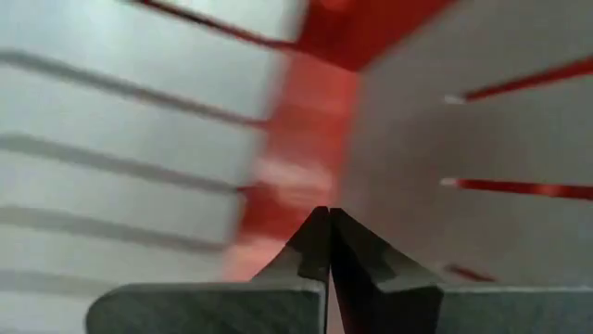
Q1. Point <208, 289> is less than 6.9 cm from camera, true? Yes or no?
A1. Yes

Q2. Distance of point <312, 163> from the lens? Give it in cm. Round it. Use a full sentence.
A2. The distance from the camera to point <312, 163> is 19 cm.

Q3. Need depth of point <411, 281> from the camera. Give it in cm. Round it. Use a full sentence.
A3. Measured from the camera, point <411, 281> is 6 cm away.

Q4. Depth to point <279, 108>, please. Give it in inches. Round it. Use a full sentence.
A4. From where the picture was taken, point <279, 108> is about 7 in away.

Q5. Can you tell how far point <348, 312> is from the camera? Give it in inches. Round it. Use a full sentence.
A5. The distance between the lens and point <348, 312> is 3 in.

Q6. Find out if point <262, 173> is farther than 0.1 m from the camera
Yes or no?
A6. Yes

